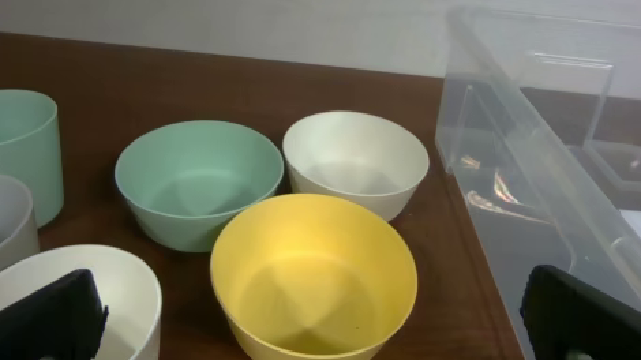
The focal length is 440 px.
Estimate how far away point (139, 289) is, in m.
0.198
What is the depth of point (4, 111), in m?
0.314
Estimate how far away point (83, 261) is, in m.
0.202
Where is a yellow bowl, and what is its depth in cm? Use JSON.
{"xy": [311, 261], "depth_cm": 30.7}
